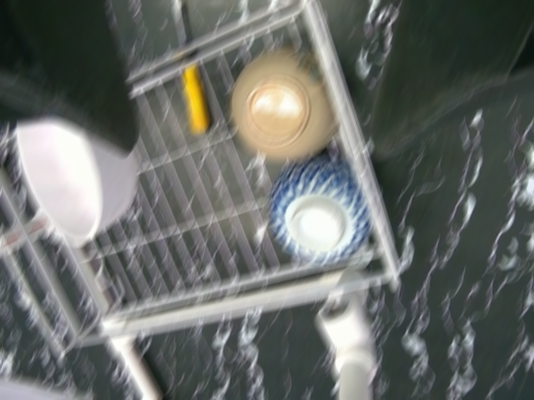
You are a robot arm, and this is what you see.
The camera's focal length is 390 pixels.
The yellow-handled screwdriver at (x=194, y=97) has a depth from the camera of 45 cm.
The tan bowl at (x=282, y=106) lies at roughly 34 cm from the camera.
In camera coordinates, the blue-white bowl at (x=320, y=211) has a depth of 37 cm.
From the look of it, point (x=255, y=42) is 44 cm from the camera.
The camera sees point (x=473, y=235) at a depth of 45 cm.
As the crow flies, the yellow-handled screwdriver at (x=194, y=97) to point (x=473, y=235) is 35 cm.
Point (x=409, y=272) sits 48 cm from the camera.
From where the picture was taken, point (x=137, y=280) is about 57 cm away.
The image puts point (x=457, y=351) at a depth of 49 cm.
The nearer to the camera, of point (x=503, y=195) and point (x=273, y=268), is point (x=503, y=195).
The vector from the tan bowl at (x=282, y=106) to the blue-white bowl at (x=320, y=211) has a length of 10 cm.
